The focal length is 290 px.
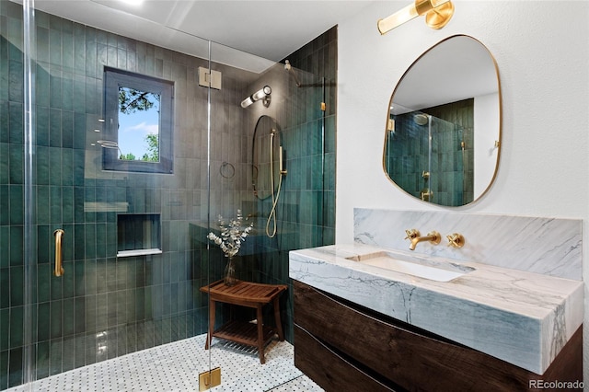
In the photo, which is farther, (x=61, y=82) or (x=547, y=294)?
(x=61, y=82)

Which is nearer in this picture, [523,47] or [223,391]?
[523,47]

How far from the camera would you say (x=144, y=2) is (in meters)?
1.78

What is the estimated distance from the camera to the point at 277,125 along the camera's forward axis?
2.11 m

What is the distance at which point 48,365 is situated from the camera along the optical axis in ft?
5.65

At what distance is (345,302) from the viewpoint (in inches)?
48.8

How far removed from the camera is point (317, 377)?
1.38 metres

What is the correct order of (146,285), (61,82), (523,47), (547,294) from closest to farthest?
(547,294)
(523,47)
(61,82)
(146,285)

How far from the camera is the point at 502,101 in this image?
47.9 inches

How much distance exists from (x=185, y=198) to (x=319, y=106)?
1185 mm

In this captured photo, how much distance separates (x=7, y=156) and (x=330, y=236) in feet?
6.72

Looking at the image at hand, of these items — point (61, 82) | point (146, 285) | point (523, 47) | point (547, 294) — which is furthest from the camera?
point (146, 285)

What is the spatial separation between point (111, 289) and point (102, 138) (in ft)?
3.22

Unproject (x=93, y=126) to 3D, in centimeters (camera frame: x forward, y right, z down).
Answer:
(176, -123, -43)

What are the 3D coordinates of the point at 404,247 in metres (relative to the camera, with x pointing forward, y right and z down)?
(1.55, 0.60, 0.28)

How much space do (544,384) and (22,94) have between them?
2619 millimetres

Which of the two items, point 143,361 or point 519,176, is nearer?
point 519,176

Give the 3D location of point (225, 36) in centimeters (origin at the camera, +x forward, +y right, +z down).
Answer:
(218, -52, -121)

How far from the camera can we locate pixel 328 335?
4.30 feet

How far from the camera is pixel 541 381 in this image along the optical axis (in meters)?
0.72

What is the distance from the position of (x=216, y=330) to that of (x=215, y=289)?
0.98 feet

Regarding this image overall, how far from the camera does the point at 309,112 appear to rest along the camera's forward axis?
2178 millimetres

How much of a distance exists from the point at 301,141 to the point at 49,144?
157 centimetres
